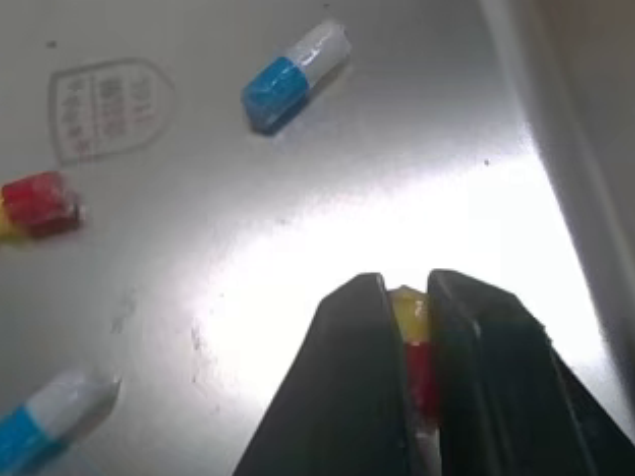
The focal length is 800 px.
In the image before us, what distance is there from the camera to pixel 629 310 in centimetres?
12.0

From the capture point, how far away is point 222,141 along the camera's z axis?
0.14m

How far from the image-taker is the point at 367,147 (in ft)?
0.43

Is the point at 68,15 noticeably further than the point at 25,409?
Yes

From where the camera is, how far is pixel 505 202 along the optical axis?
0.13 metres

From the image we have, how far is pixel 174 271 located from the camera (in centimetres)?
12.6

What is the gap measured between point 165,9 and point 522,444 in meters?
0.11

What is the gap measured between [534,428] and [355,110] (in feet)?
0.25

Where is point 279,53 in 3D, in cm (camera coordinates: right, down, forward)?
(-0.7, -3.2, 14.0)

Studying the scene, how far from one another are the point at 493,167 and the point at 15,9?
9.2cm

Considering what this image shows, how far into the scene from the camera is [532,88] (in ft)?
0.44

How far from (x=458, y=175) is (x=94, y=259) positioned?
0.06 m

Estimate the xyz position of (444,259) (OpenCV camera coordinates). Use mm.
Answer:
(20, 3, 124)

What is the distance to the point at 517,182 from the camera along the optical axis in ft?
0.42

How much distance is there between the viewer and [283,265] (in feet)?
0.41
